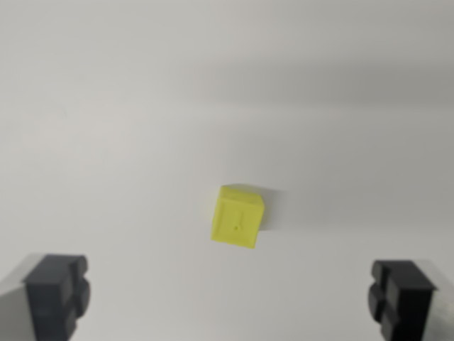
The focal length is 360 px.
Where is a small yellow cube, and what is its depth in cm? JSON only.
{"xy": [239, 217], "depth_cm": 42.3}
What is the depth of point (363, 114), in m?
0.446
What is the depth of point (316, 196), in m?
0.470
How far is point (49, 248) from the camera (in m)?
0.479
